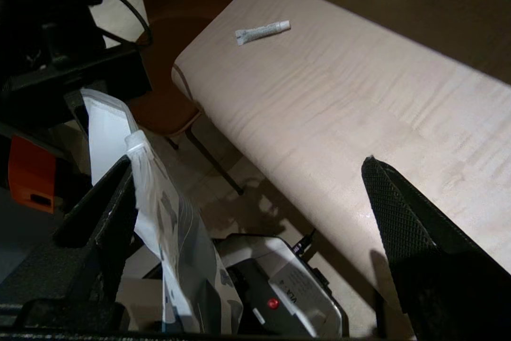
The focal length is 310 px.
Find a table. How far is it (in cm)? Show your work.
Location: (352, 119)
Endpoints: (324, 236), (413, 41)
Size in pixels = sqrt((413 - 324)^2 + (236 - 41)^2) = 214 px
Physical size ≈ 23.1 cm
Depth = focal length * physical size / size in pixels = 310 * 23.1 / 214 = 33.5 cm
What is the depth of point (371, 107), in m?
0.324
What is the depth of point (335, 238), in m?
0.307
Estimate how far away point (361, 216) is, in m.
0.290
